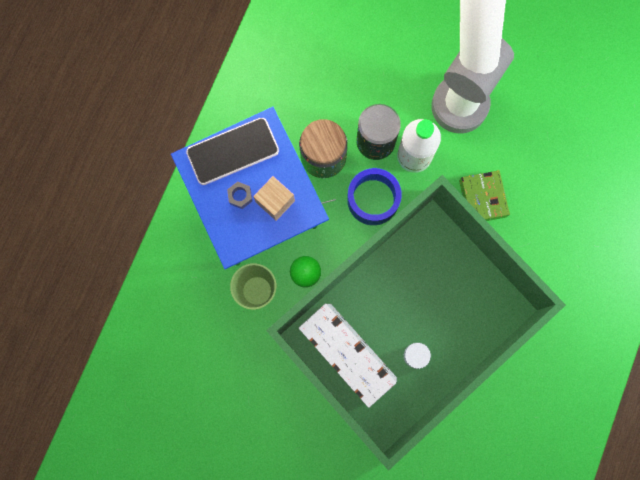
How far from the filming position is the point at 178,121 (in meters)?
2.113

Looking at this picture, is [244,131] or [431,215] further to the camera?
[431,215]

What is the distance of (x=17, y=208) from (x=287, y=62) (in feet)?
3.215

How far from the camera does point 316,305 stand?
1410 millimetres

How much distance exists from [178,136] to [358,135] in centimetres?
85.0

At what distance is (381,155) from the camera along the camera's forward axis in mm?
1427

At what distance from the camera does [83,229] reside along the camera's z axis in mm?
2064

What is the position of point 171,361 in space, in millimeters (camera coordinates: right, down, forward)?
(-267, 219, 1398)

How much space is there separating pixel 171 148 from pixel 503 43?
1101 mm

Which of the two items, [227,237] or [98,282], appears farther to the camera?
[98,282]

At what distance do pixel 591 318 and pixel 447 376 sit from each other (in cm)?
28.3

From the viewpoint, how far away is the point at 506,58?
1259 millimetres

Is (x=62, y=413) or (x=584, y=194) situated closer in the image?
(x=584, y=194)

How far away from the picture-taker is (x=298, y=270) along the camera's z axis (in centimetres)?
136.9

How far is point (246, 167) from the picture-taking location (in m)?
1.332

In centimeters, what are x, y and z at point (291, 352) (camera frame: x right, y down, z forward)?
(-4.7, 18.5, 128.0)

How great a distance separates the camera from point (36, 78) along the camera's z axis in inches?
84.19
